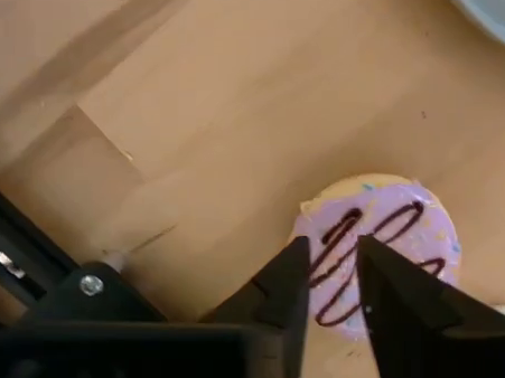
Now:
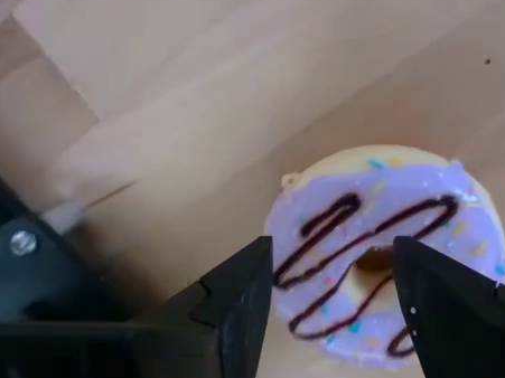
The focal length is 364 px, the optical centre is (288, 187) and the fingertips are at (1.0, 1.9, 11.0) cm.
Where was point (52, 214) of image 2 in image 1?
[106, 260]
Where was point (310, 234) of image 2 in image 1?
[329, 240]
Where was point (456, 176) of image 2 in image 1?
[418, 189]
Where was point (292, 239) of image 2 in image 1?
[317, 246]
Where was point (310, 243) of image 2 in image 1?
[330, 246]
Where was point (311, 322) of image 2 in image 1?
[334, 310]
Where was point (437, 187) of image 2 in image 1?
[408, 196]
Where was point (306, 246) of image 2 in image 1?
[327, 250]
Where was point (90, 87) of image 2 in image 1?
[139, 155]
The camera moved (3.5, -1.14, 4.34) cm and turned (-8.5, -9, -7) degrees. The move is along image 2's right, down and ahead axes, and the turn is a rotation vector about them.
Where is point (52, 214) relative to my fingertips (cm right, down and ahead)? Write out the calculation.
Same point in image 1: (106, 260)
Lens distortion: small
Without the rotation = (106, 260) rotated by (8.5, 9, 7) degrees = (171, 185)
Disparity in x = 171 - 52 = 119 px
Pixels from centre = 171 - 288 = -117 px
Depth = (focal length · move right - pixels from centre · move ahead) / disparity = (364 · 3.5 - (-117) · 4.34) / 119 = (1274 - (-507.78)) / 119 = 1781.78 / 119 = 15.0 cm
Right of the camera ≈ -9.9 cm
Down from the camera ≈ 1.1 cm
Offset = (right, down, depth) - fingertips = (-9.9, 1.1, 15.0) - (1.0, 1.9, 11.0) = (-10.9, -0.8, 4.0) cm
Between the fingers? no
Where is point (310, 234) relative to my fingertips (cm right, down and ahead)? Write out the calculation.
Same point in image 1: (329, 240)
Lens distortion: small
Without the rotation = (329, 240) rotated by (8.5, 9, 7) degrees = (384, 195)
Disparity in x = 384 - 310 = 74 px
Pixels from centre = 384 - 288 = 96 px
Depth = (focal length · move right - pixels from centre · move ahead) / disparity = (364 · 3.5 - 96 · 4.34) / 74 = (1274 - 416.64) / 74 = 857.36 / 74 = 11.6 cm
Right of the camera = (x - centre x) · depth / focal length = (310 - 288) · 11.6 / 364 = 0.7 cm
Down from the camera = (y - centre y) · depth / focal length = (234 - 187) · 11.6 / 364 = 1.5 cm
Offset = (right, down, depth) - fingertips = (0.7, 1.5, 11.6) - (1.0, 1.9, 11.0) = (-0.3, -0.4, 0.6) cm
Between the fingers? maybe
